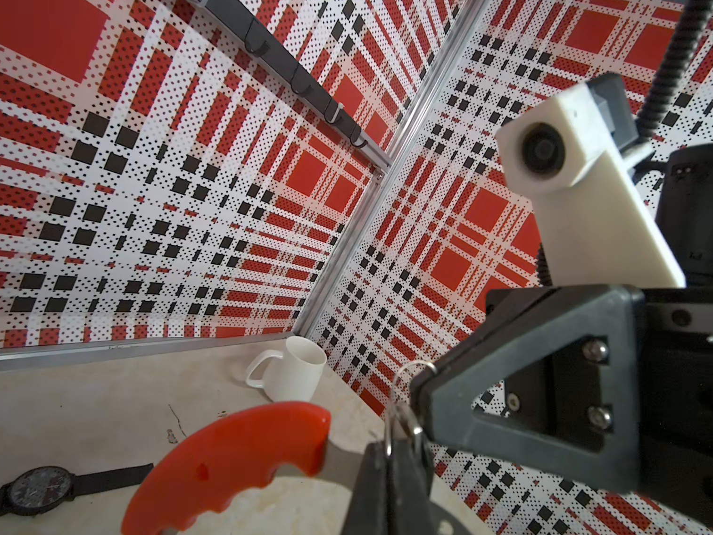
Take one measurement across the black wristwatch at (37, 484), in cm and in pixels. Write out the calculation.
Real size ≈ 4.0 cm
Opposite edges: (33, 469), (45, 511)
Size in pixels = √((45 − 33)² + (511 − 469)²) = 44 px
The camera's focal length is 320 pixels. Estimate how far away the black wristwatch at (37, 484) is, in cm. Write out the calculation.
Distance = focal length × real size ÷ size in pixels = 320 × 4.0 ÷ 44 = 29.1 cm
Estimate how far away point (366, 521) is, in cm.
6.6
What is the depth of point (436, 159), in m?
0.74
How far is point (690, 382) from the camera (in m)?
0.10
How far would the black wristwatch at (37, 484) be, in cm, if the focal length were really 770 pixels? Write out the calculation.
Distance = focal length × real size ÷ size in pixels = 770 × 4.0 ÷ 44 = 70.0 cm
